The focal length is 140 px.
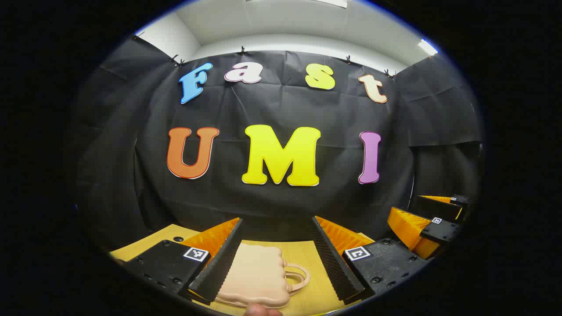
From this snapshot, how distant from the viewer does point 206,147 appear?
0.58 metres

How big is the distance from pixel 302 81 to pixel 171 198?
1.00m

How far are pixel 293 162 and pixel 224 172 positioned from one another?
1.016 feet

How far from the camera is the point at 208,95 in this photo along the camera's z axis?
58.8 cm

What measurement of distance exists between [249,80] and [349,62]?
0.70 m

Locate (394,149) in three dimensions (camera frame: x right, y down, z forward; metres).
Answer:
(0.648, -0.065, 0.600)

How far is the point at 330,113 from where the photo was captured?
2.000 feet

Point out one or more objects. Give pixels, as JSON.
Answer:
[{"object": "closed suitcase", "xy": [257, 277]}, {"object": "desk", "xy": [308, 263]}]

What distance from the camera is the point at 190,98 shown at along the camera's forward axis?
1.919 feet

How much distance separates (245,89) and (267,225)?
758 millimetres

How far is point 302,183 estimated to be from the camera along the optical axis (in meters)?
0.59

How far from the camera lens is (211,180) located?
1.901ft

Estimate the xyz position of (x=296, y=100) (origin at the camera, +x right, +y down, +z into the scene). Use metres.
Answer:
(0.076, -0.321, 0.607)

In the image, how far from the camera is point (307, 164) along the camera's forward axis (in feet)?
1.96

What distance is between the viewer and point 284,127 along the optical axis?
59.9cm
